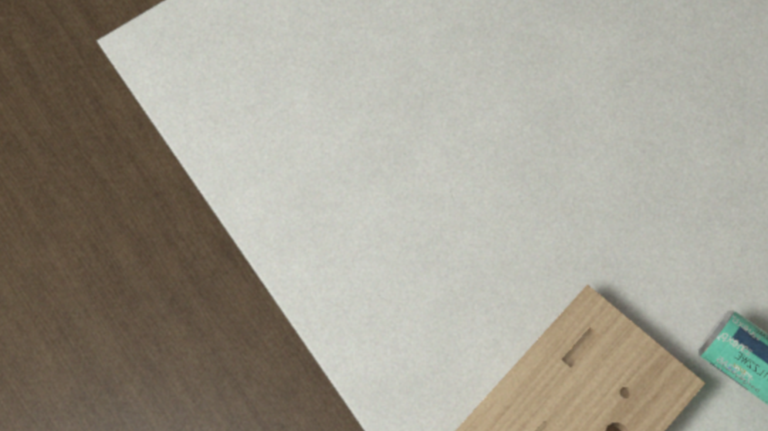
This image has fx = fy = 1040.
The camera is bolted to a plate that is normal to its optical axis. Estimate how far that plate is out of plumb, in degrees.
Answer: 70
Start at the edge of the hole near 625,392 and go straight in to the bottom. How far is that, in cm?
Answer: 0.8
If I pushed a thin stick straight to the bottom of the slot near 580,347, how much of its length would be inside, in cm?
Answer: 0.8
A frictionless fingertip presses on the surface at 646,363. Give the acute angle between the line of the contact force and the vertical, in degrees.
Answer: 0
